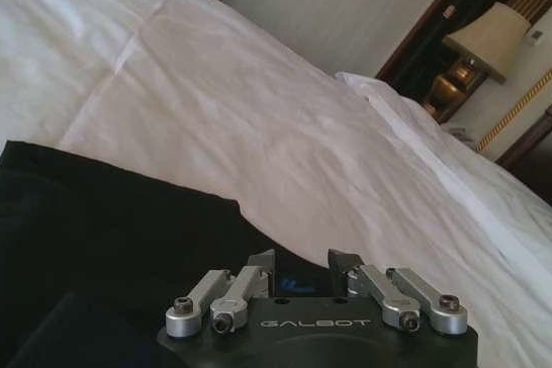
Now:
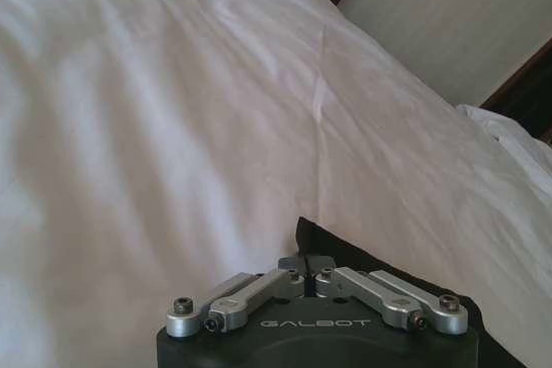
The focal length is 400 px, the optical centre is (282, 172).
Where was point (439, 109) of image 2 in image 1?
[298, 72]
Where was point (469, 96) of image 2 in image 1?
[362, 68]
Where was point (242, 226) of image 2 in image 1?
out of view
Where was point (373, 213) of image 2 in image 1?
[145, 139]
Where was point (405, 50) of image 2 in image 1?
[300, 29]
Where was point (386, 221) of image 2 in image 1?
[162, 146]
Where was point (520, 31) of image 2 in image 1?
[400, 5]
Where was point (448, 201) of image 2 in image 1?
[263, 139]
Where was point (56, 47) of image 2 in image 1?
out of view
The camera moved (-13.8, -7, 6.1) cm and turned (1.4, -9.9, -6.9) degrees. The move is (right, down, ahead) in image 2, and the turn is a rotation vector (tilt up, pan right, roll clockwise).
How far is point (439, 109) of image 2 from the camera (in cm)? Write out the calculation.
Same point in image 1: (298, 72)
Lens distortion: small
With the camera's turn undone = (298, 72) rotated by (-1.4, 9.9, 6.9) degrees = (380, 87)
Shift in x = 380 - 439 = -59 px
Pixels from centre = 380 - 282 = 98 px
Depth = (focal length · move right - pixels from centre · move ahead) / shift = (400 · (-13.8) - 98 · 6.1) / (-59) = (-5520 - 597.8) / (-59) = -6117.8 / (-59) = 103.7 cm
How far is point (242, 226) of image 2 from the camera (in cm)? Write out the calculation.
Same point in image 1: out of view, so can't triangulate
Estimated depth ≈ 23.9 cm
